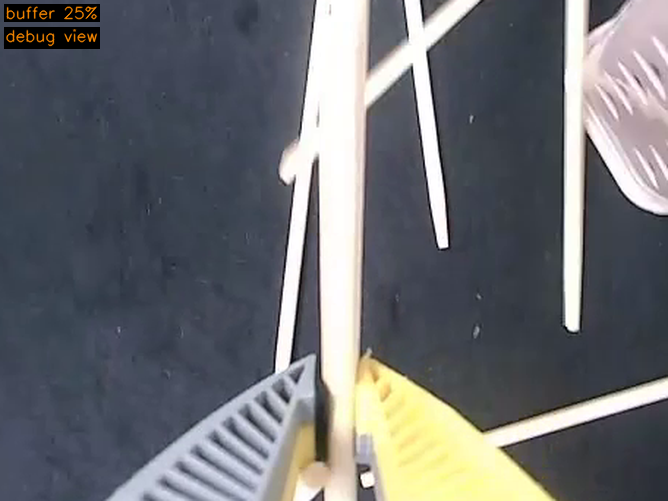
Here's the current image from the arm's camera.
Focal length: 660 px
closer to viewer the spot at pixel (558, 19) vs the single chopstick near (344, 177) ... the single chopstick near (344, 177)
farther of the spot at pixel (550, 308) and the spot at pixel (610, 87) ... the spot at pixel (550, 308)
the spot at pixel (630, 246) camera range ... 25.2 cm
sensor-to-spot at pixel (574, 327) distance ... 25.8 cm
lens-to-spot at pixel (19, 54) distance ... 28.4 cm
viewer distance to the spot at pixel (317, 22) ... 26.3 cm
